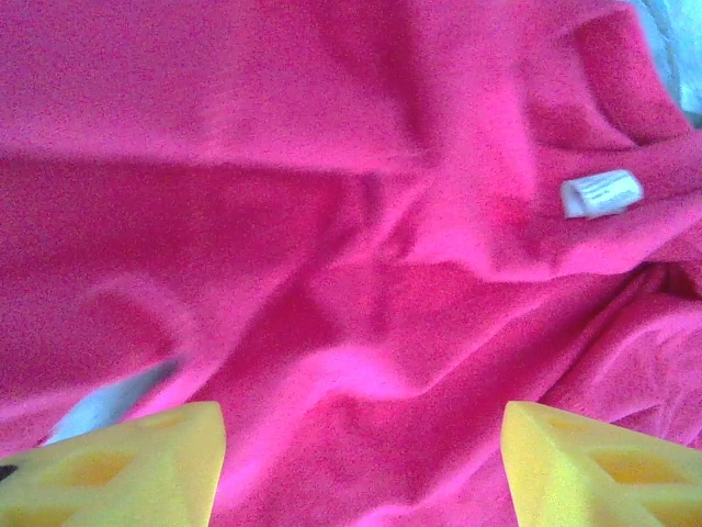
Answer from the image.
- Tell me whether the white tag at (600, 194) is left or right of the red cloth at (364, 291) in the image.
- right
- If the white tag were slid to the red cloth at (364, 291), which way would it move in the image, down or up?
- down
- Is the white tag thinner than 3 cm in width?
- yes
